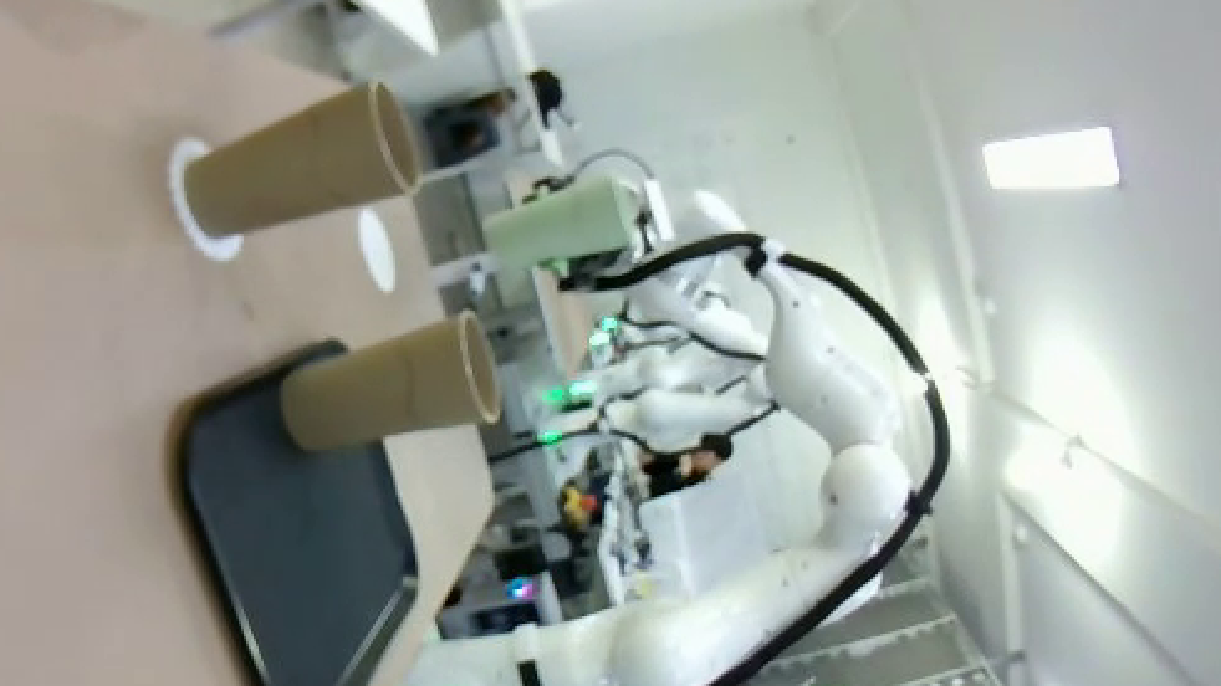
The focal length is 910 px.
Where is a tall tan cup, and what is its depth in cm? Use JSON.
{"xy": [346, 152], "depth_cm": 59.0}
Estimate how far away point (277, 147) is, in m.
0.602
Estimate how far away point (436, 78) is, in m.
4.480
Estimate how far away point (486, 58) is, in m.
4.274
